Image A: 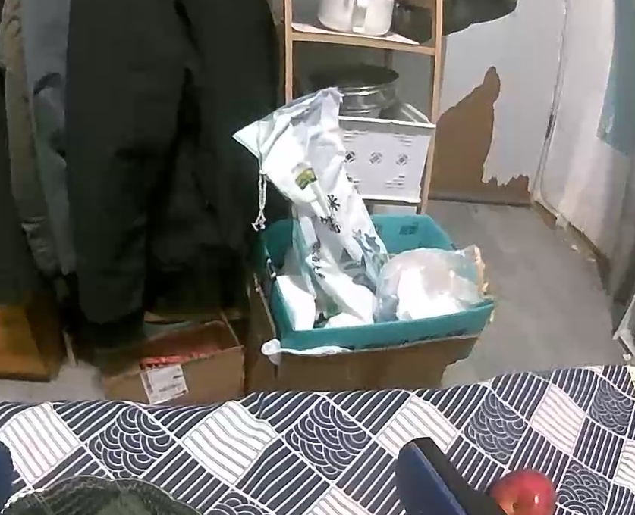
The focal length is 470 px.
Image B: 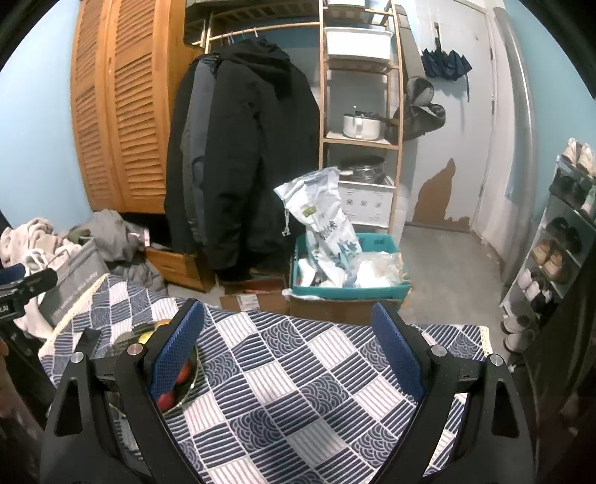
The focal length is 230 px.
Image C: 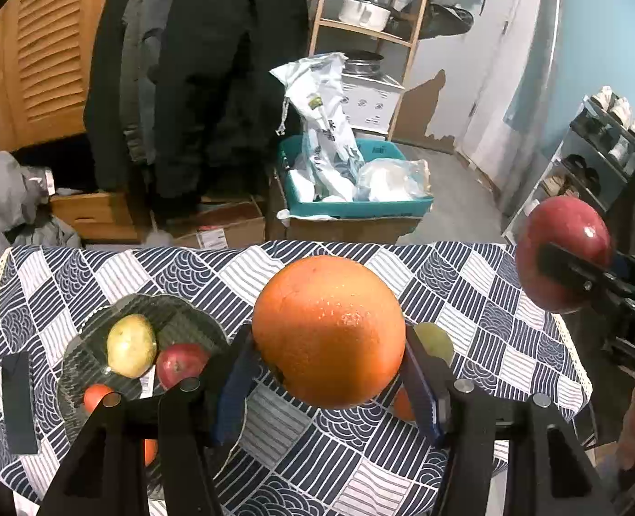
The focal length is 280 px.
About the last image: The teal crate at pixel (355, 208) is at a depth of 59.1 centimeters.
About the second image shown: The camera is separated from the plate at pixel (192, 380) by 35.4 centimeters.
